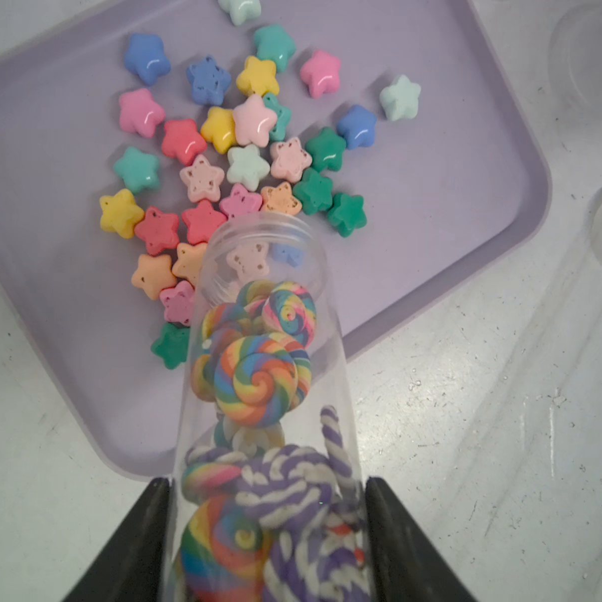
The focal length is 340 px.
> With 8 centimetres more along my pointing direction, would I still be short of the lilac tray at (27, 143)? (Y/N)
Y
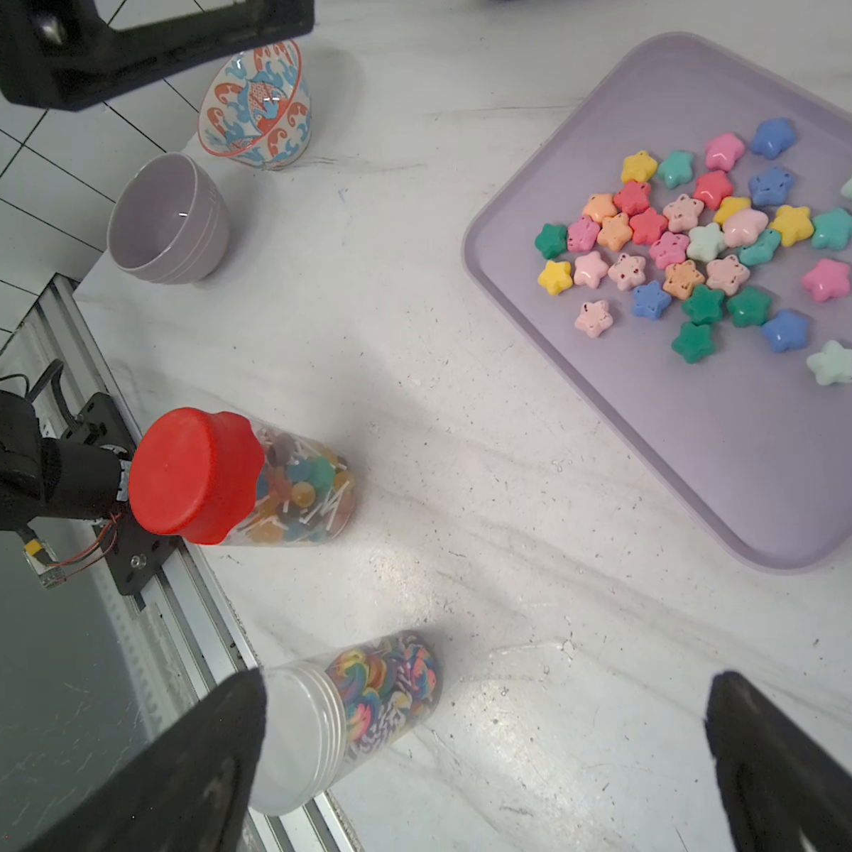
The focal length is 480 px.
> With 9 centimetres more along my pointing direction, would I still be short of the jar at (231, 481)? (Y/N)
Y
